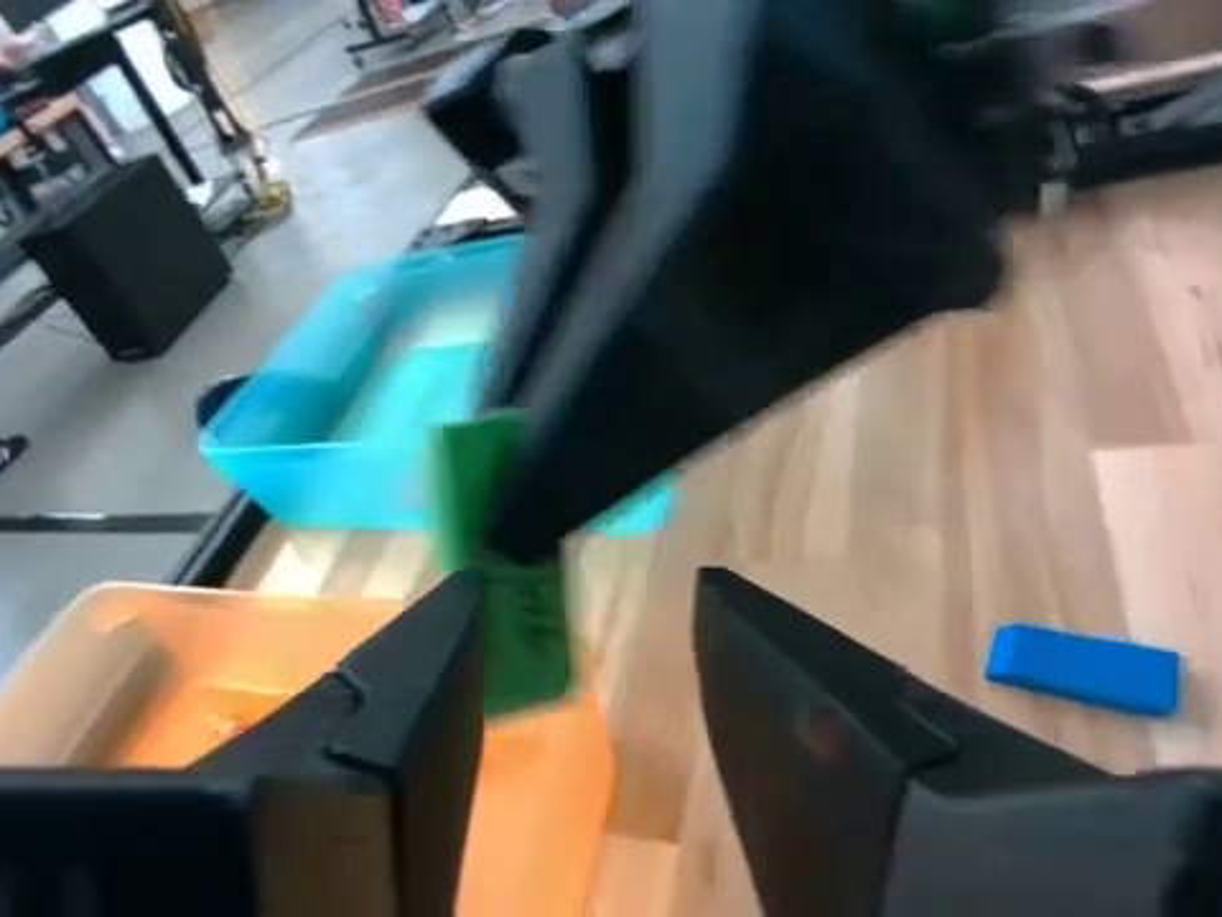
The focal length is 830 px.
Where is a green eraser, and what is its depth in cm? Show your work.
Location: (469, 459)
Endpoints: (464, 423), (539, 703)
Size in the image = √((539 - 464)² + (703 - 423)²) = 290 px
Actual size ≈ 4.3 cm
Distance from the camera = focal length · actual size / size in the image = 830 · 4.3 / 290 = 12.3 cm
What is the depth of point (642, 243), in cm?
10.2
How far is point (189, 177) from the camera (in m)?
3.948
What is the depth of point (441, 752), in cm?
7.3
